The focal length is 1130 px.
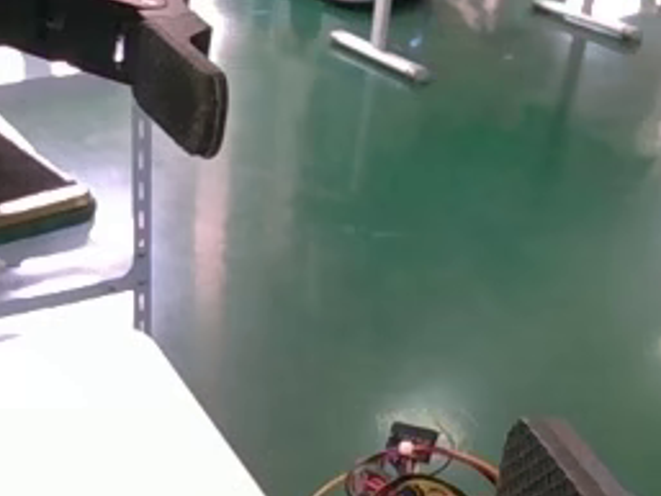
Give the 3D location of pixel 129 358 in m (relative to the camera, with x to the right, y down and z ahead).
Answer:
(-0.201, 0.110, 1.121)

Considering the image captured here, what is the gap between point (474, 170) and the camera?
3.070m

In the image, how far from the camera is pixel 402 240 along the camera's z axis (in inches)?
105.73

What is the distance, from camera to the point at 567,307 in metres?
2.485

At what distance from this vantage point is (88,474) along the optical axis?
95.4 centimetres

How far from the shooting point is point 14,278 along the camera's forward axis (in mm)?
1762

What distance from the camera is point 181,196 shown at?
278.0 cm

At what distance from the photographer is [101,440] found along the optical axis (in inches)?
39.20

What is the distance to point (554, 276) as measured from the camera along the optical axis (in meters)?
2.601

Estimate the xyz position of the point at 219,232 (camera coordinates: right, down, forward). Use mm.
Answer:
(-259, -36, 2635)

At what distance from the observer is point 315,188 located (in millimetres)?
2887

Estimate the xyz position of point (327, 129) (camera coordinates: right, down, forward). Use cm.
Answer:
(-2.3, -32.0, 323.2)
